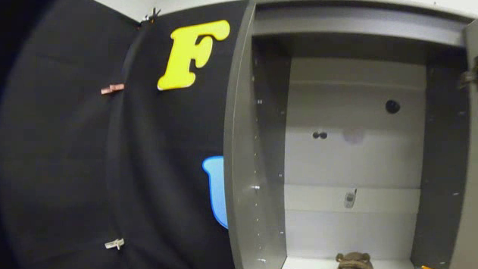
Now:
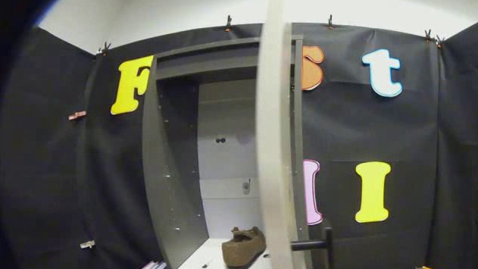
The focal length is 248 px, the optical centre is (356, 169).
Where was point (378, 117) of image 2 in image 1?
out of view
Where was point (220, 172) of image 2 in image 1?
[315, 177]
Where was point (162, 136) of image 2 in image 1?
[251, 124]
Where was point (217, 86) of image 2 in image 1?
[315, 63]
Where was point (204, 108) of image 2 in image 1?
[297, 90]
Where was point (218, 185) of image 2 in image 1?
[311, 193]
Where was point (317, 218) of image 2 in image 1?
hidden
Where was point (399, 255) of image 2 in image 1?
out of view
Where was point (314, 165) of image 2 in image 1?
hidden
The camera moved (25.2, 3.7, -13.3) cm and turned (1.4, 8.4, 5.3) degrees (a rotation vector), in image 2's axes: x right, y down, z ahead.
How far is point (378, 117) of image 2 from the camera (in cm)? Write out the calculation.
Match in image 1: out of view, so can't triangulate
Depth by eye: about 101.9 cm
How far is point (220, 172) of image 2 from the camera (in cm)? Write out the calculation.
Match in image 1: (315, 177)
Lens distortion: too large to triangulate
Depth by eye: about 70.9 cm
